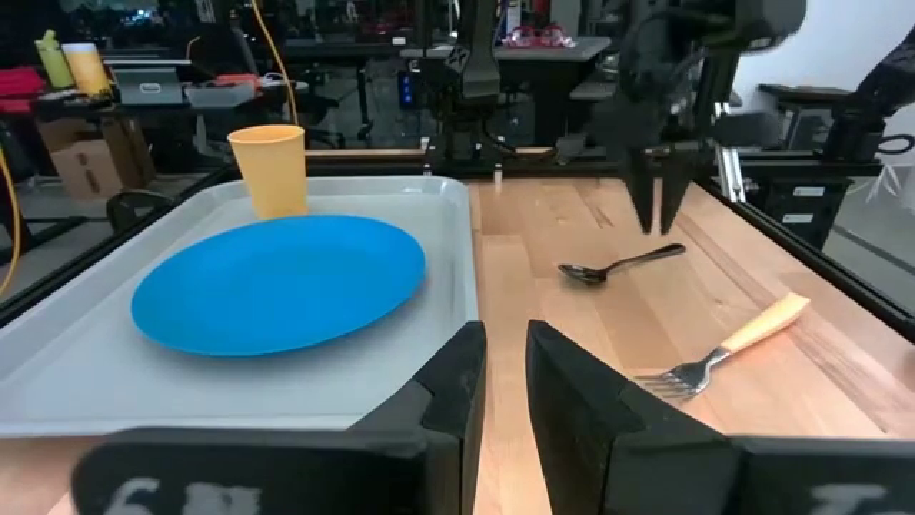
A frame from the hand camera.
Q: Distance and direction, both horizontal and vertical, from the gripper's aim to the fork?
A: 0.144 m right and 0.131 m down.
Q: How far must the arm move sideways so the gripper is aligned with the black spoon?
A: From here, 0.112 m right.
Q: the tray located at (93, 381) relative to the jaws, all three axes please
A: It's 0.269 m left, 0.133 m down and 0.176 m forward.
